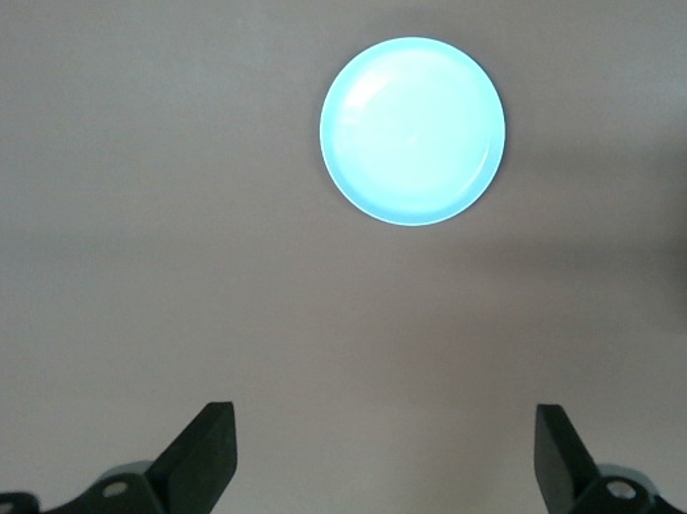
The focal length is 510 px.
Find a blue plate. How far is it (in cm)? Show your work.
Location: (411, 121)
Edge pixels: (412, 38), (412, 225)
Span in pixels = 225 - 38 = 187 px
True span ≈ 18.5 cm
Depth = focal length * true span / span in pixels = 510 * 18.5 / 187 = 50.5 cm
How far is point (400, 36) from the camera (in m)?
0.51
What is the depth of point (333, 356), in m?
0.59
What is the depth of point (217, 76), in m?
0.52
